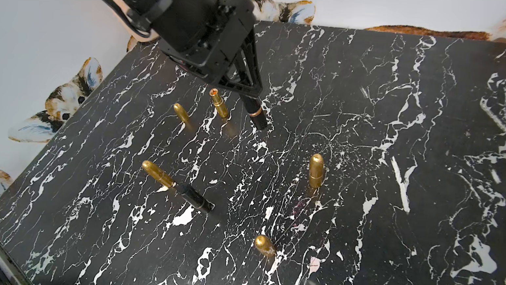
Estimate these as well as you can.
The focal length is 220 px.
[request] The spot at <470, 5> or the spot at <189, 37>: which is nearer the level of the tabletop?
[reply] the spot at <470, 5>
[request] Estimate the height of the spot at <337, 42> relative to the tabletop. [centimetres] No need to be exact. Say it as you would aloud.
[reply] zero centimetres
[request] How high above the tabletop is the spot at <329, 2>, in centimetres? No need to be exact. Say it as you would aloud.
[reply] three centimetres
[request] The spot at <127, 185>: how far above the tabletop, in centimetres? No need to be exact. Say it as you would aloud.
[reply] zero centimetres
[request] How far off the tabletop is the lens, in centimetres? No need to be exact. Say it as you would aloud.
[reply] thirty-three centimetres
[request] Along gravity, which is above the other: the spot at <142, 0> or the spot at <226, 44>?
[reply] the spot at <142, 0>
